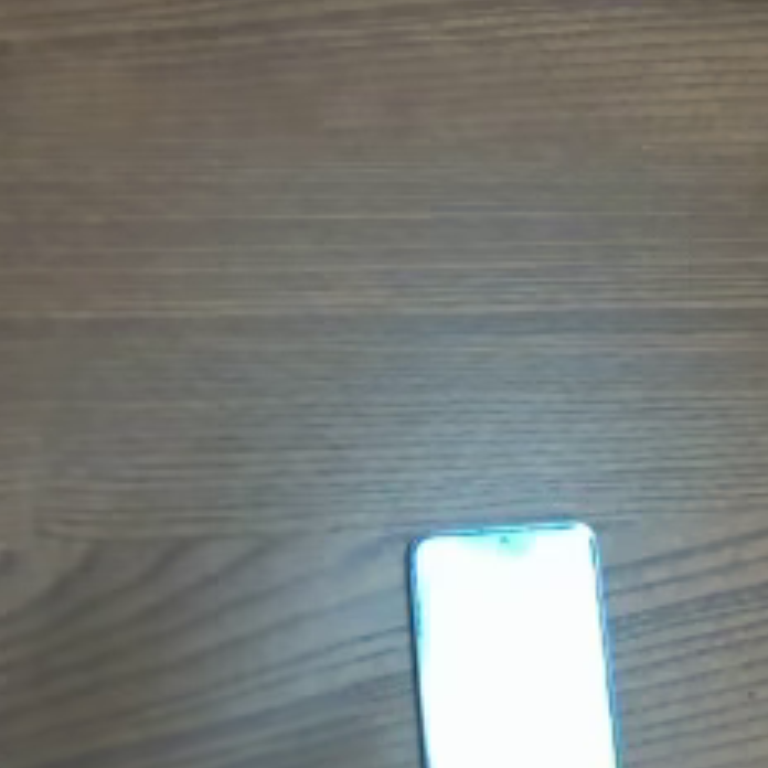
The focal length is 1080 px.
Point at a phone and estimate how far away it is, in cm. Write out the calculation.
Pixel: (511, 630)
Endpoints: (424, 748), (615, 729)
Apparent span = √((615 - 424)² + (748 - 729)²) = 192 px
Real span ≈ 7.5 cm
Depth = focal length · real span / apparent span = 1080 · 7.5 / 192 = 42.2 cm
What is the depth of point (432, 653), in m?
0.413
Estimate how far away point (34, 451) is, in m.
0.404
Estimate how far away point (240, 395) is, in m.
0.427
